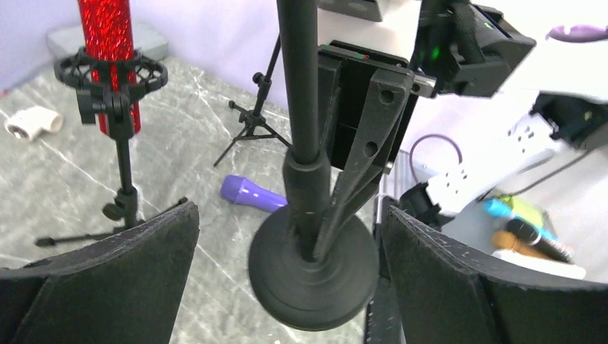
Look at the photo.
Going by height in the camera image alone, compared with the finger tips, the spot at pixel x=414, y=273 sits lower.
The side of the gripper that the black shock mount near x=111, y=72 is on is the left.
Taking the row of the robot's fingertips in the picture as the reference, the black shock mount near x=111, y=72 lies above it.
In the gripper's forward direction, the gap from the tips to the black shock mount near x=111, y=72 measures 167 mm.
